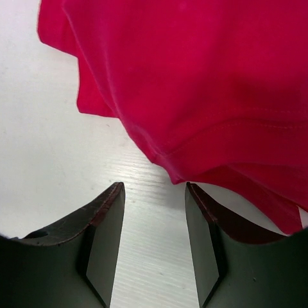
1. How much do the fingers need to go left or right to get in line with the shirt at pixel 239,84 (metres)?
right 0.037 meters
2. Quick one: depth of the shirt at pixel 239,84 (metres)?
0.109 meters
